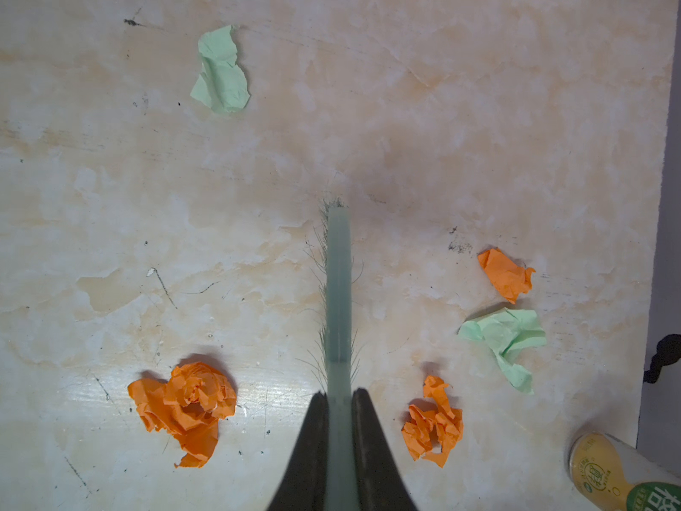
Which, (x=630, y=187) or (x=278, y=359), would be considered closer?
(x=278, y=359)

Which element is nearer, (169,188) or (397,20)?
(169,188)

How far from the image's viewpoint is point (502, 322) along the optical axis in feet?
0.922

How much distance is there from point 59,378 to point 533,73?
49.3cm

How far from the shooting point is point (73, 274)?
0.691 ft

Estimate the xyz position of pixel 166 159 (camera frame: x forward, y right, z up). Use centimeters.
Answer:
(22.1, -13.7, 7.1)

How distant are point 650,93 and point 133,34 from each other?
538mm

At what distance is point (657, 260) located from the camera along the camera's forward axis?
387 millimetres

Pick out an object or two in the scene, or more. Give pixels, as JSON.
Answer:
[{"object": "slim teal brush", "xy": [337, 283]}]

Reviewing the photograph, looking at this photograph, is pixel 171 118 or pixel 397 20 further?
pixel 397 20

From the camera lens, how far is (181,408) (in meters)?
0.220

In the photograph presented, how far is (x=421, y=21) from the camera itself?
0.265 metres

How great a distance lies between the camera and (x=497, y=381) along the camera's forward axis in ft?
0.966

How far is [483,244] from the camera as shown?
0.940ft

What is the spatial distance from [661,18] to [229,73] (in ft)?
1.641

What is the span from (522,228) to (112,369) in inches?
15.13

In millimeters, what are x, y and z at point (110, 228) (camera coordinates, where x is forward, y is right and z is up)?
(215, -174, 20)

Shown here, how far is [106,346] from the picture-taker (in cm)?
21.8
